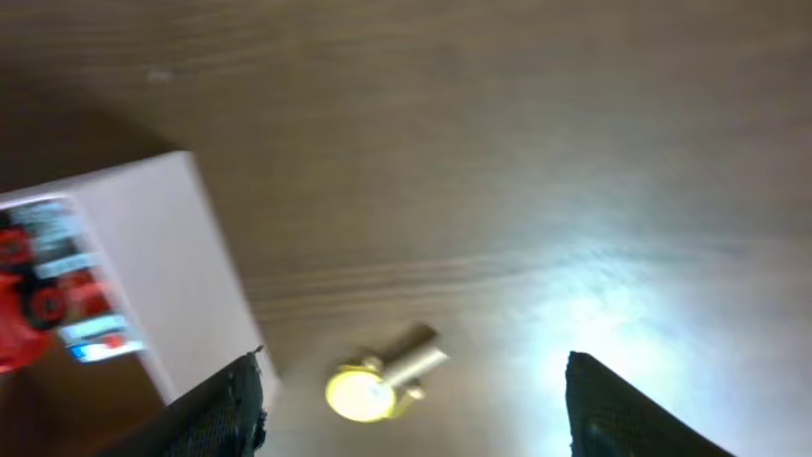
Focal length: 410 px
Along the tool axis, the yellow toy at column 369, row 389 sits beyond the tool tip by 16 centimetres.
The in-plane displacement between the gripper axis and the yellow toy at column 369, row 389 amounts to 3 centimetres left and 17 centimetres down.
